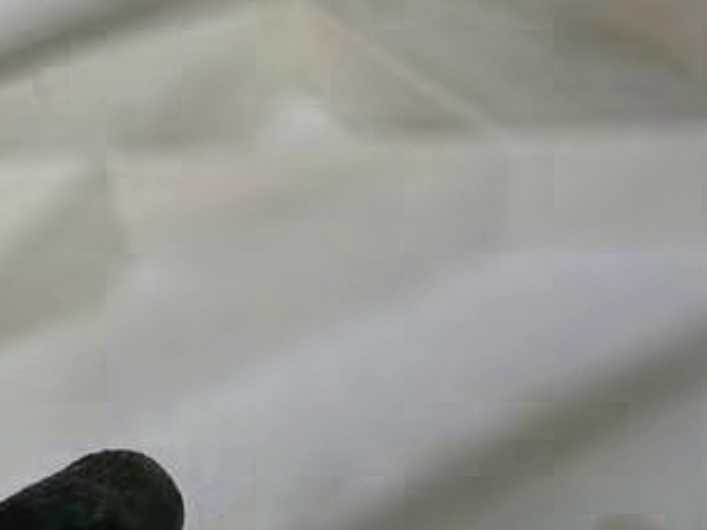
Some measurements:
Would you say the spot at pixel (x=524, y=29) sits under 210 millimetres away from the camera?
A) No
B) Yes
A

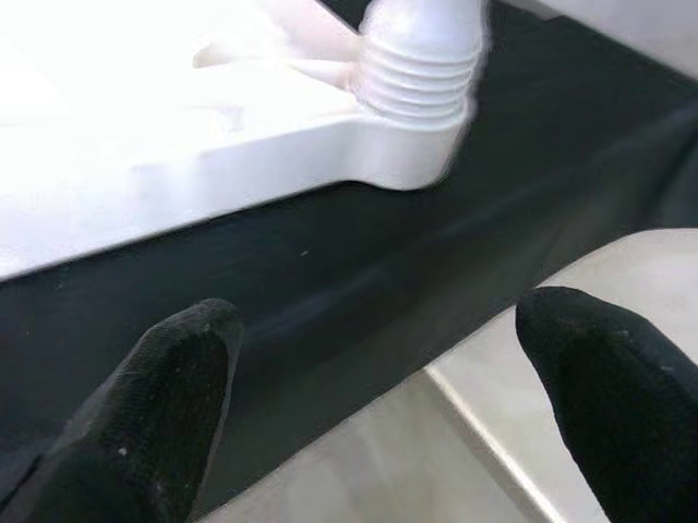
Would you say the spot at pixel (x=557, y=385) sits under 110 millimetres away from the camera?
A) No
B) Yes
B

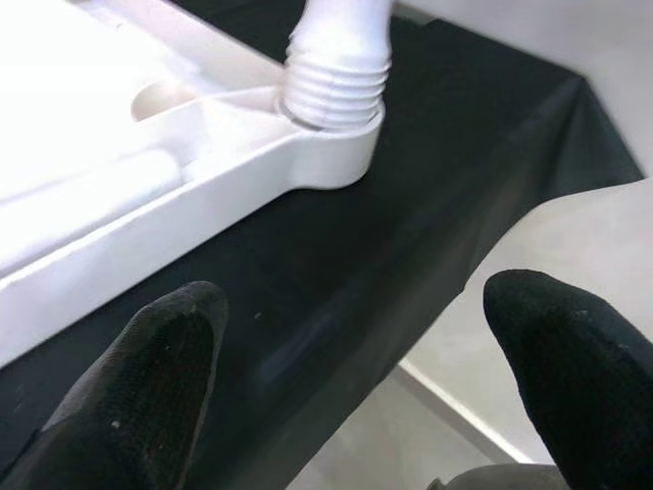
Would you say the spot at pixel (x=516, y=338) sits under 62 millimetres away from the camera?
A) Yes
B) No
B

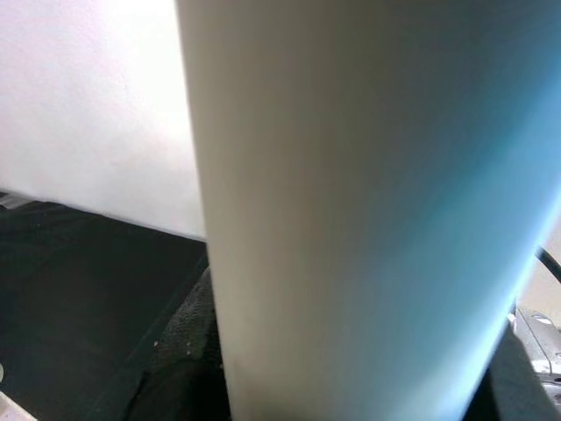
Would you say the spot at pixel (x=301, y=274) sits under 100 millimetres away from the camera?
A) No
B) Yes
B

